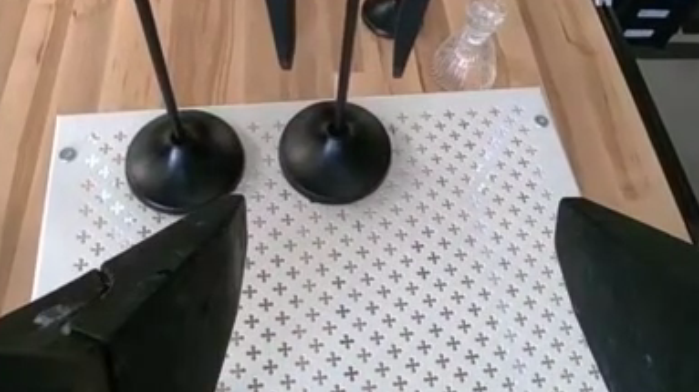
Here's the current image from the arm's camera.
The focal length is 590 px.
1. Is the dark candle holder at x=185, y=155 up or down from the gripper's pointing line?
Down
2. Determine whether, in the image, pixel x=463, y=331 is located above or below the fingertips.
Below
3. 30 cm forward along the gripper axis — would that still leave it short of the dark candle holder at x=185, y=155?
Nope
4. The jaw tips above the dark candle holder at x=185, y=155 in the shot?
Nope
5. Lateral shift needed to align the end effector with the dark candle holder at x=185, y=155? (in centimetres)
10.6 cm left
